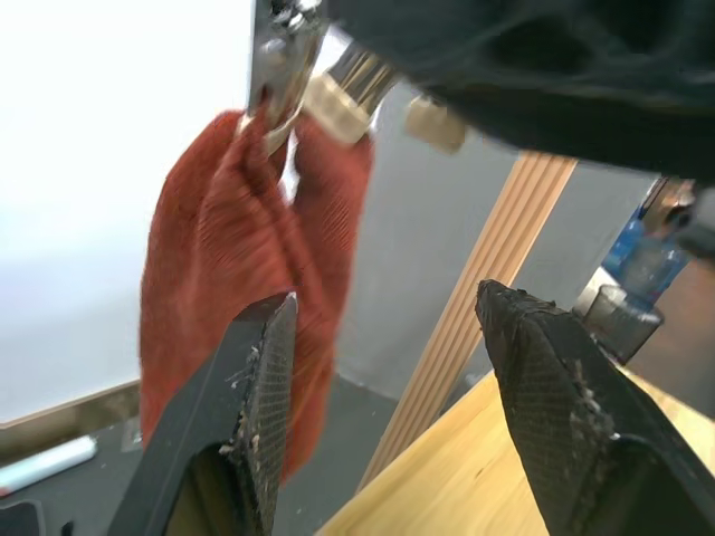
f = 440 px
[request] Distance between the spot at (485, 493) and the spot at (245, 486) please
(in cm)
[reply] Around 25.9 cm
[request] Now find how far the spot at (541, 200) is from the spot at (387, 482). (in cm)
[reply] Around 25.8 cm
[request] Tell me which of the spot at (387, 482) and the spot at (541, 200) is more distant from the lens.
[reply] The spot at (541, 200)
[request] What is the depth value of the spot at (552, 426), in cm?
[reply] Around 6.8 cm
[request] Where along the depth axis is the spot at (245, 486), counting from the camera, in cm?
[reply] Around 6.0 cm
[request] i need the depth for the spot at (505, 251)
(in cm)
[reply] Around 40.2 cm
